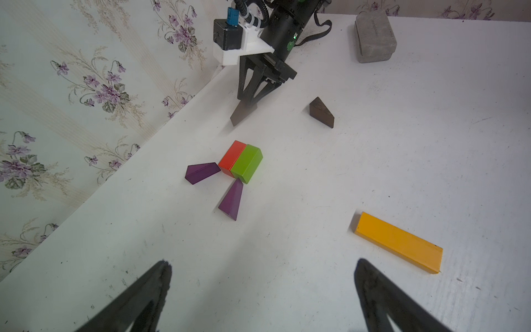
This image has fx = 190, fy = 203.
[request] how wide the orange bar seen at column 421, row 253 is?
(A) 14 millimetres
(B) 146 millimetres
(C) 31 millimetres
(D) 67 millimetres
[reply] C
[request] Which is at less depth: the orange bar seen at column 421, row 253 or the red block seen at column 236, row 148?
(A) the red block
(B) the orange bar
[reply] B
